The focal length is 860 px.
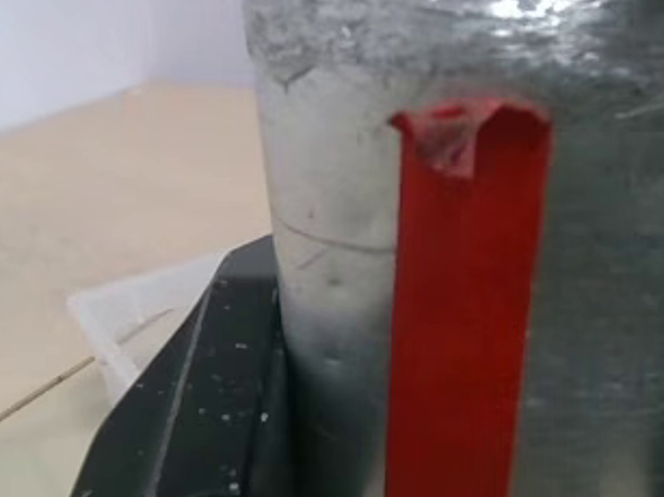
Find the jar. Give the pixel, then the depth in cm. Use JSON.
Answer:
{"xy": [608, 290], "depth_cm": 5.7}

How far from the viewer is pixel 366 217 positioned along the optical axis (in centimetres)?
6.0

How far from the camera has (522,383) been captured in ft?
0.197

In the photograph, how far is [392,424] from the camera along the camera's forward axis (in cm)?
6.3

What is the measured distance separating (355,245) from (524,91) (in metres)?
0.016

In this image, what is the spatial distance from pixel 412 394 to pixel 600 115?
2.4 cm

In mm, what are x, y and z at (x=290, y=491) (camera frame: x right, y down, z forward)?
(-3, 21, 75)

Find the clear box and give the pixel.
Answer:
(143, 310)

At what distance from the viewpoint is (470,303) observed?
58 millimetres

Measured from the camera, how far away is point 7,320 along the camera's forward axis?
0.377m

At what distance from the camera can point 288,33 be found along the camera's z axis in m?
0.061

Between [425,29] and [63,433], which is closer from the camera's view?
[425,29]

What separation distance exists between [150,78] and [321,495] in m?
0.811

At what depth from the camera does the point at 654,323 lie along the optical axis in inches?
2.32

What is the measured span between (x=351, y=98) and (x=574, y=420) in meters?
0.028

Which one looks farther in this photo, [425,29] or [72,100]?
[72,100]

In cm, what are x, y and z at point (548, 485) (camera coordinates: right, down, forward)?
(1.6, 1.8, 6.4)

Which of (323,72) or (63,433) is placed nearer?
(323,72)

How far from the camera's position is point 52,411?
1.003ft
